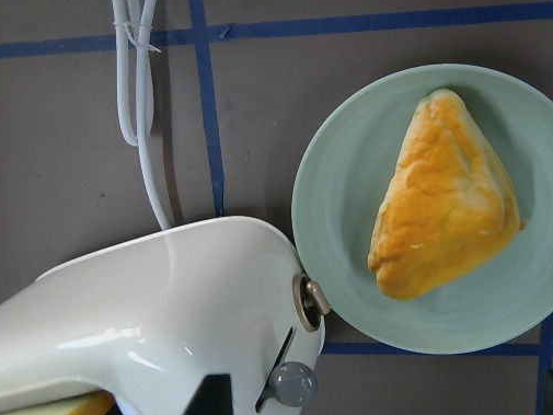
Q: Say whether the small round knob at (291, 379) is less than 20 cm from the pincer tips.
A: yep
